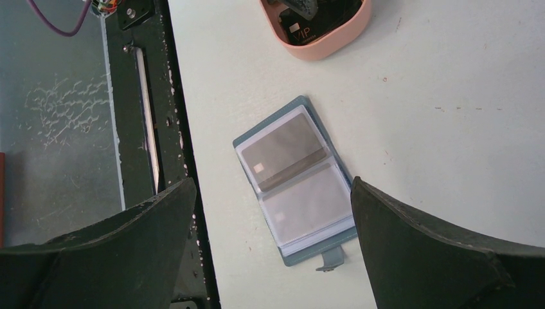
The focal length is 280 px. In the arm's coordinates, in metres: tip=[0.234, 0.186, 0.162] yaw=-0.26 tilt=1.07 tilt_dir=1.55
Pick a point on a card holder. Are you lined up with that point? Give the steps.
Card holder: at (288, 157)
Where the gripper would land if lowered vertically: (328, 188)
Offset right in the image ≈ -0.043 m
Offset up in the image ≈ 0.034 m
Image right, in the arm's axes = (cos(yaw), sin(yaw)) = (cos(-0.26), sin(-0.26)) = (0.966, -0.257)
Image up, in the arm's axes = (-sin(yaw), cos(yaw)) = (0.257, 0.966)
Move = offset right · image right + offset up · image up = -0.043 · (0.966, -0.257) + 0.034 · (0.257, 0.966) = (-0.033, 0.044) m
New position = tip + move = (0.234, 0.186) + (-0.033, 0.044) = (0.201, 0.230) m
Length of the move = √((-0.033)² + 0.044²) = 0.055 m
Lined up (within 0.02 m)? 0.055 ≥ 0.02, so no
